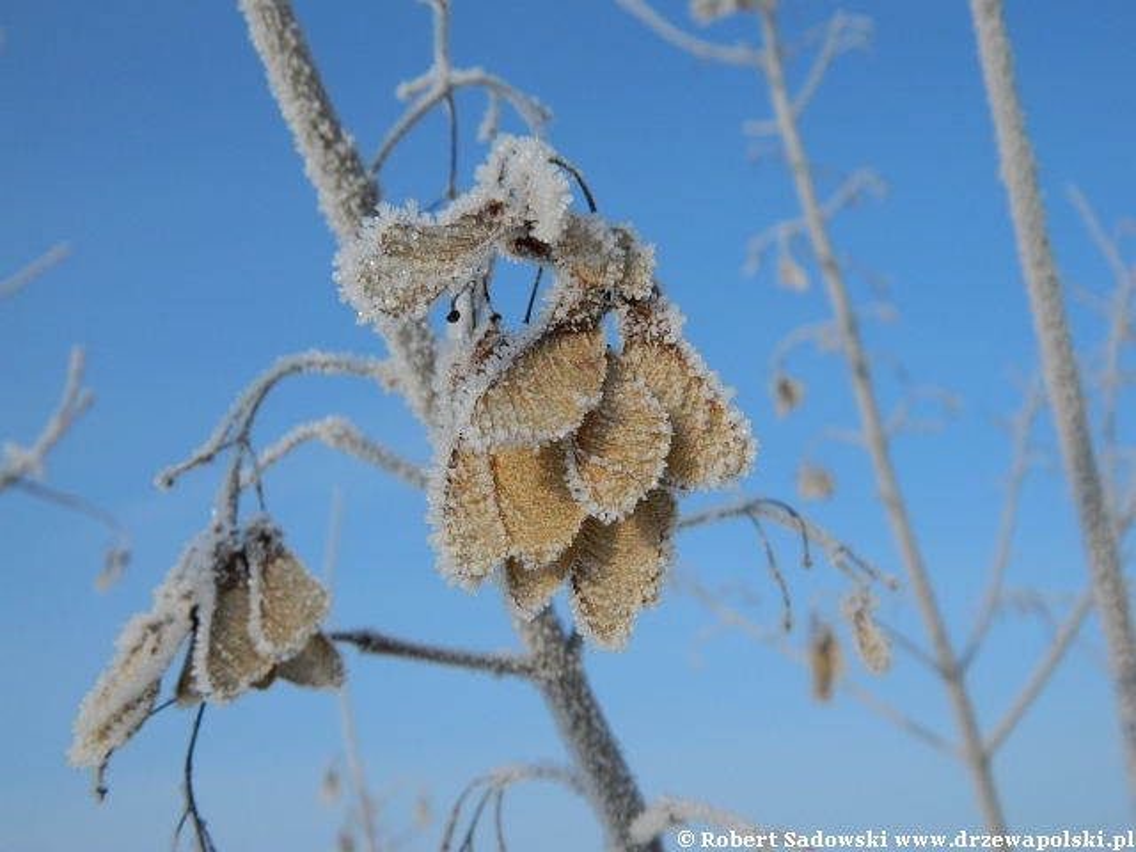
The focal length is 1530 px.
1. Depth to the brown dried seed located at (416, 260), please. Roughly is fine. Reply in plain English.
0.25 meters or so.
